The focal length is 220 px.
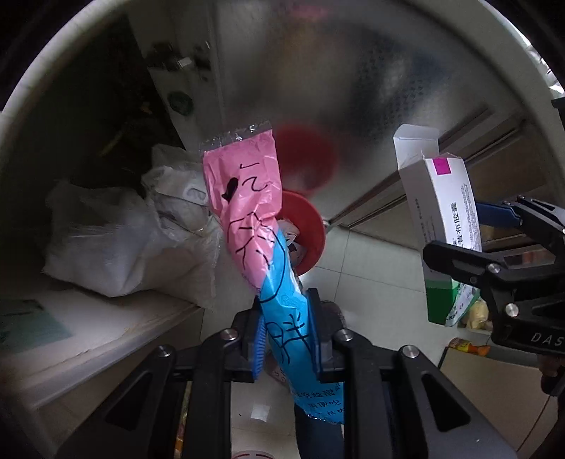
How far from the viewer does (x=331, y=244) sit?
2.557ft

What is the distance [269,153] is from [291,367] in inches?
4.19

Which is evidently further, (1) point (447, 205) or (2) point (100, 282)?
(2) point (100, 282)

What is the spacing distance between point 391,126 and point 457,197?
0.590 feet

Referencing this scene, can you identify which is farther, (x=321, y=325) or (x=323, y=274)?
(x=323, y=274)

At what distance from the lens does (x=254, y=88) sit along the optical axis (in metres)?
0.22

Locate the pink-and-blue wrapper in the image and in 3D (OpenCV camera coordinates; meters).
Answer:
[254,226], at (-0.013, -0.005, 0.091)

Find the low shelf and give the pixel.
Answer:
(106,328)

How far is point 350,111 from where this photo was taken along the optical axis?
22.6 centimetres

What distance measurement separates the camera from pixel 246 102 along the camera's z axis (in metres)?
0.25

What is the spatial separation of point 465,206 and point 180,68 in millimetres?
312

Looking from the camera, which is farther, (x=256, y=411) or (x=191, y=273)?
(x=256, y=411)

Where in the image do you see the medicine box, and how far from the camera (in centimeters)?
[445, 212], 9.6 centimeters

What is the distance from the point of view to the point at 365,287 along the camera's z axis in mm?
779

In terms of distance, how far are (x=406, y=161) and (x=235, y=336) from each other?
0.14 metres

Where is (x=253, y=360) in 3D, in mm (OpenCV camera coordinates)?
(-11, 42, 66)

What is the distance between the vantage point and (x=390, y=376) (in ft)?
0.19

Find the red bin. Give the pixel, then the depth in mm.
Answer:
(309, 230), 596 mm

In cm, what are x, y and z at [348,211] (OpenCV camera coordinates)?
(16.7, -6.9, 56.7)

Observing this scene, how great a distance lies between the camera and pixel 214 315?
25.51 inches
